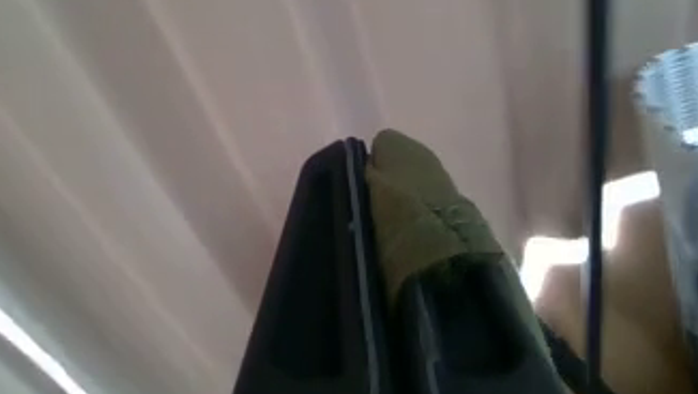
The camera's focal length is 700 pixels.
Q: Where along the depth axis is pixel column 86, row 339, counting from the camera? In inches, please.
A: About 28.9 in.
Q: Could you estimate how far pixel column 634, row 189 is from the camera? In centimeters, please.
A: About 123.1 cm.
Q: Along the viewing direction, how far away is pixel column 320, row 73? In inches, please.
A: About 27.0 in.
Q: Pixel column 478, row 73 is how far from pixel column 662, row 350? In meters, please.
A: About 0.545 m.
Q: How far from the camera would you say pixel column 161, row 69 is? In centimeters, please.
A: About 64.7 cm.
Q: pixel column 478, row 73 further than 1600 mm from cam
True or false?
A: False.
